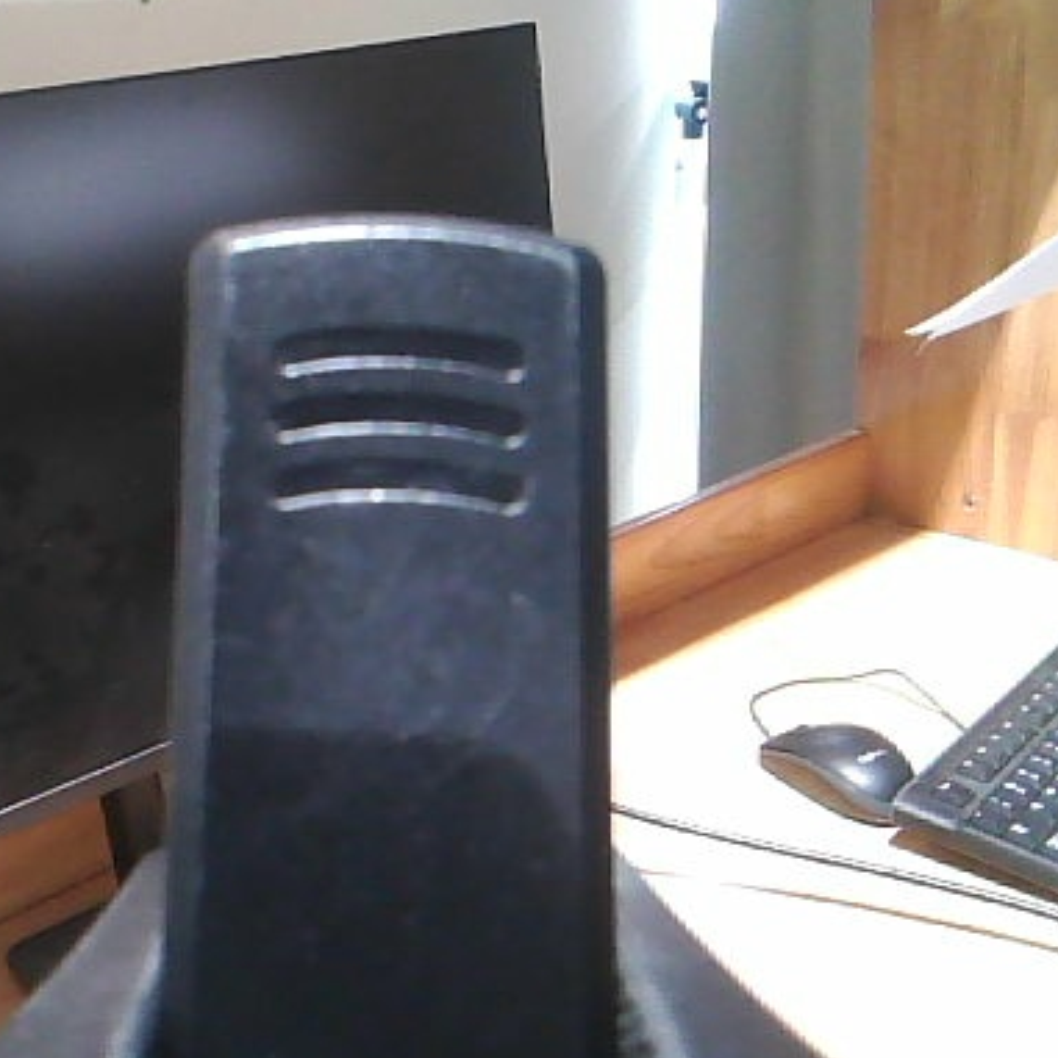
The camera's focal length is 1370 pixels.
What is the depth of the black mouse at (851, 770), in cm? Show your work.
Physical span ≈ 8.6 cm
Endpoints: (777, 733), (894, 791)
Span in pixels = √((894 − 777)² + (791 − 733)²) = 131 px
Depth = focal length × physical span ÷ span in pixels = 1370 × 8.6 ÷ 131 = 89.9 cm
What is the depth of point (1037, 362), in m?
1.109
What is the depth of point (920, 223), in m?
1.147
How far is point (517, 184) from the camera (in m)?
0.728
